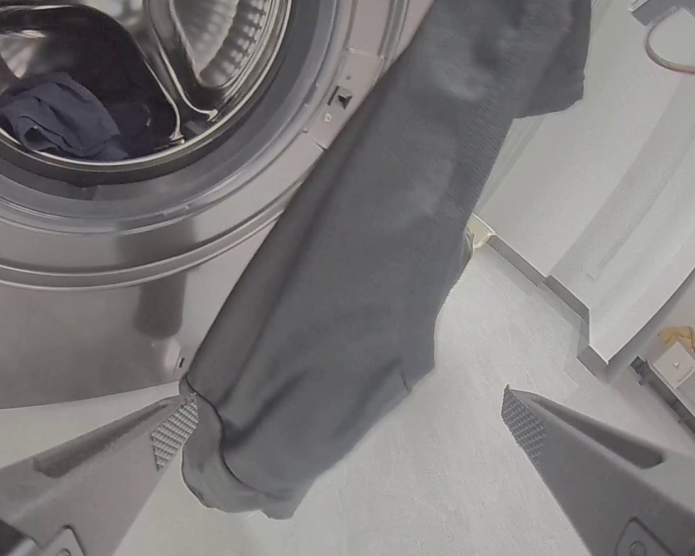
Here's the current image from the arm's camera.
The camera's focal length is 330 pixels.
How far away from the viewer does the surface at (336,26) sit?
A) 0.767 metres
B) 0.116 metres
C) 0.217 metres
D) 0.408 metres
C)
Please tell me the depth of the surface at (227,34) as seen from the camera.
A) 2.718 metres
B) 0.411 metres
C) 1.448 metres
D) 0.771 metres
B)
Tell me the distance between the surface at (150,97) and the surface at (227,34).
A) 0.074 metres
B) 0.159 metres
B)
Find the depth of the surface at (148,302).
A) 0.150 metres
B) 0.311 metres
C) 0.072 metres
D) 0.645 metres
B)
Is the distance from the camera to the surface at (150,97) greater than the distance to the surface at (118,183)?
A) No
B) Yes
B)
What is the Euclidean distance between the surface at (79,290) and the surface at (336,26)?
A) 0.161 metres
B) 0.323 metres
B)
